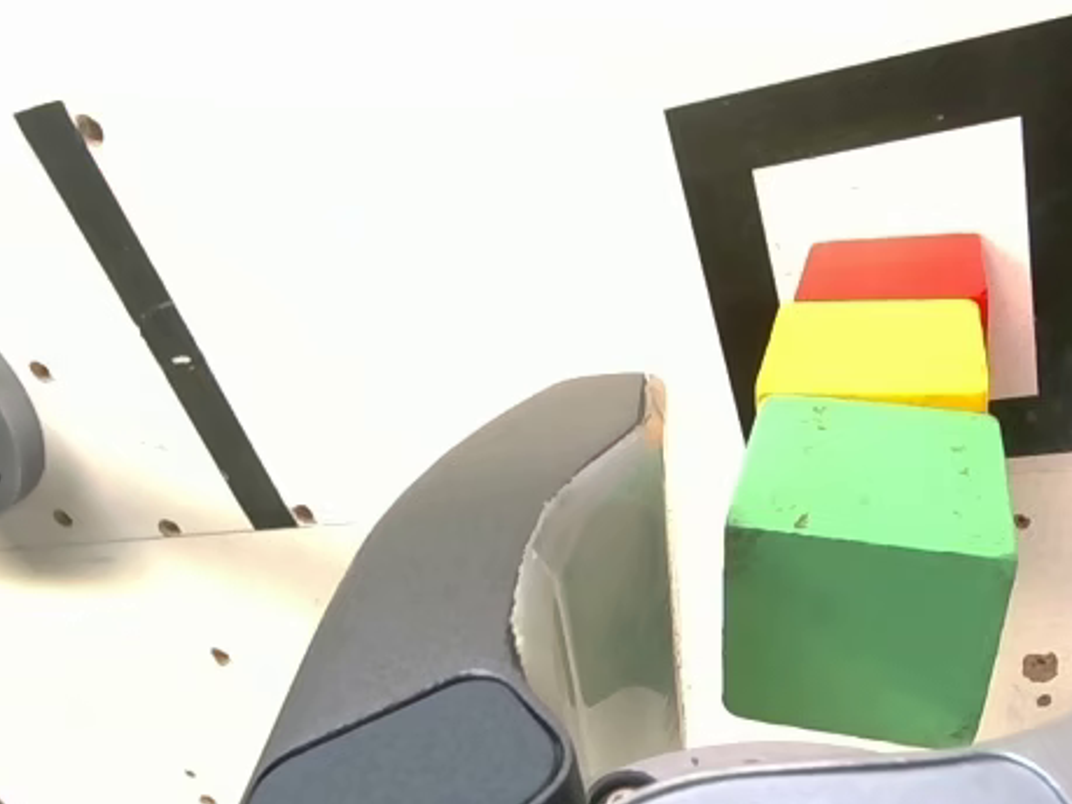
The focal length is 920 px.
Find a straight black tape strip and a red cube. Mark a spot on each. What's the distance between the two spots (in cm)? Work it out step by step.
Straight black tape strip: pixel (150, 314), depth ≈ 29.1 cm
Red cube: pixel (900, 272), depth ≈ 20.2 cm
Difference in the image plane ≈ 21.7 cm
Depth difference = 29.1 - 20.2 = 8.9 cm
Total distance = √(difference in the image plane² + depth difference²) = √(21.7² + 8.9²) = 23.5 cm
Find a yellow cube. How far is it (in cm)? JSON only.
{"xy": [879, 351], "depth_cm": 16.6}
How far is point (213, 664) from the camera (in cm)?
38.7
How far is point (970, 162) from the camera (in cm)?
20.8
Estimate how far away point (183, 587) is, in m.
0.364
